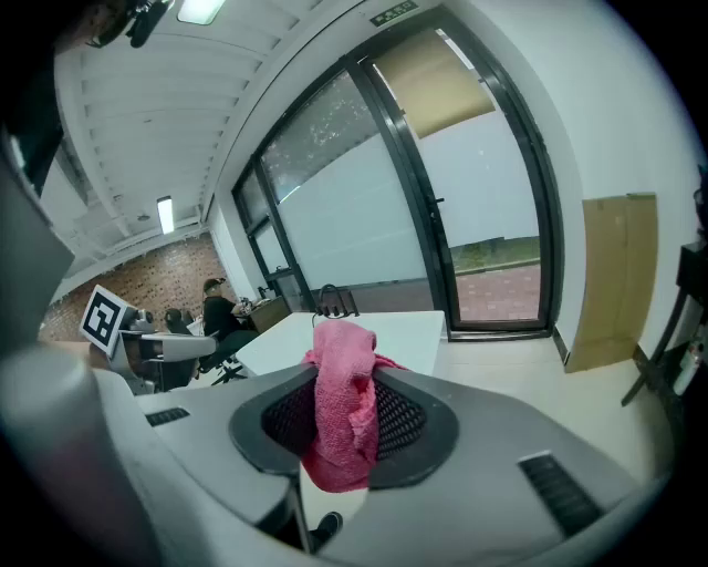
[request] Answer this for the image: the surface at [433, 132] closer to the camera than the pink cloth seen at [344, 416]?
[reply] no
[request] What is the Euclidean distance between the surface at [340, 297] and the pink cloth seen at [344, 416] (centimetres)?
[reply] 109.6cm
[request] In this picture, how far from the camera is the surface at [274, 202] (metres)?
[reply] 1.814m
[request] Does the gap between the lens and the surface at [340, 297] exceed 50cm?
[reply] yes
